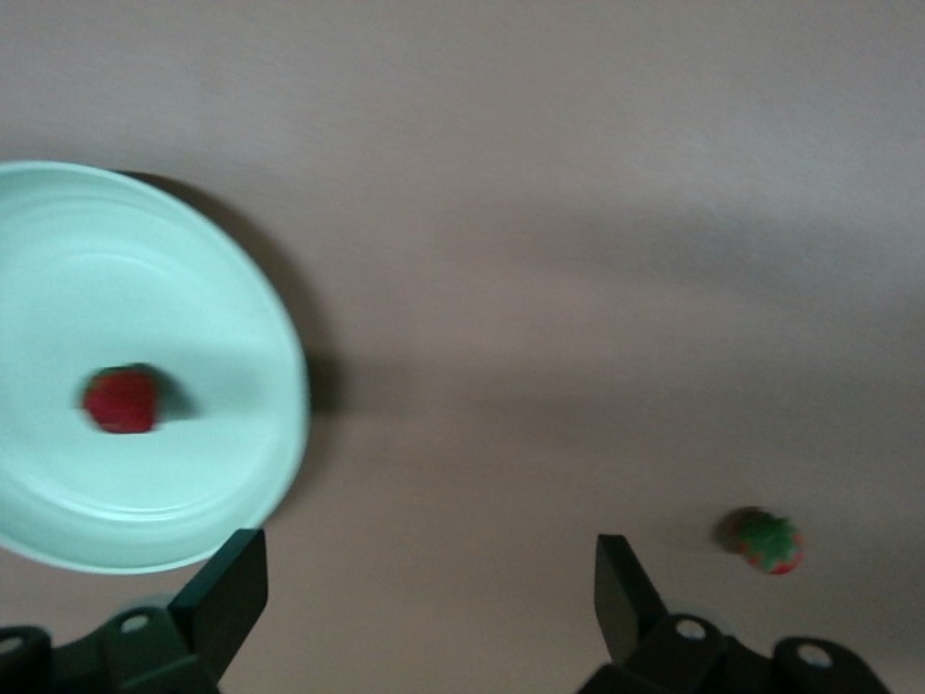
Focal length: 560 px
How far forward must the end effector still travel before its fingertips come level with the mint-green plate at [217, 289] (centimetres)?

10.3 centimetres

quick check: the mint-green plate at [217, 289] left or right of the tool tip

left

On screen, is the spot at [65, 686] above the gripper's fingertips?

no

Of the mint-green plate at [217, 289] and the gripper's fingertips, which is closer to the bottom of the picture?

the gripper's fingertips

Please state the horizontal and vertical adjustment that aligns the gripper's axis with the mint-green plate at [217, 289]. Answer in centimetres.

10.6 centimetres left, 8.3 centimetres up

